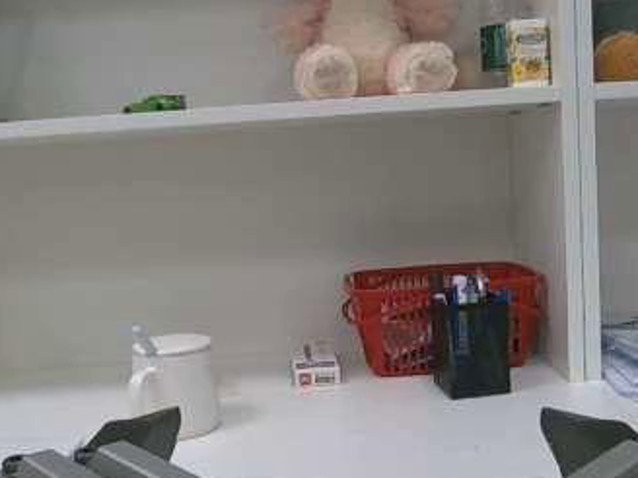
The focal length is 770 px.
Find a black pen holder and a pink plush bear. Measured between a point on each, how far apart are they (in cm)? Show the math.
Black pen holder: pixel (471, 348), depth ~ 85.9 cm
Pink plush bear: pixel (354, 4), depth ~ 94.8 cm
Gap across the image ~ 43.6 cm
Depth gap = 94.8 - 85.9 = 8.9 cm
Total distance = sqrt(gap across the image**2 + depth gap**2) = sqrt(43.6**2 + 8.9**2) = 44.5 cm
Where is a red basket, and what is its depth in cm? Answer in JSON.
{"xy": [417, 319], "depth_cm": 94.4}
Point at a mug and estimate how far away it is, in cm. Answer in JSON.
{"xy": [177, 381], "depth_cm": 78.5}
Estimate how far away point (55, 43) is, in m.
1.075
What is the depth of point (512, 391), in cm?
87.8
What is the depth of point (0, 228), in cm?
110.6
